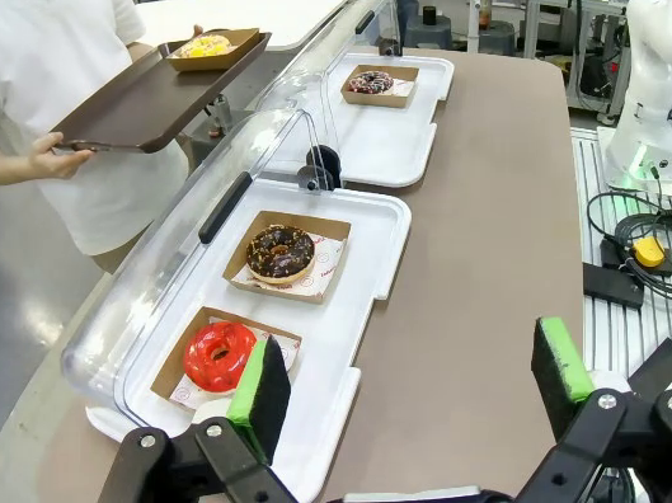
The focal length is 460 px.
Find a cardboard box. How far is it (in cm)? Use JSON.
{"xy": [330, 229], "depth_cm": 64.4}
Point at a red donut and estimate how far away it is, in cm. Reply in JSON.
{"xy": [217, 353], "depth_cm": 49.0}
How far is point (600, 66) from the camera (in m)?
2.397
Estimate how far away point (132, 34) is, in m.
0.756
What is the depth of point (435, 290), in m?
0.599
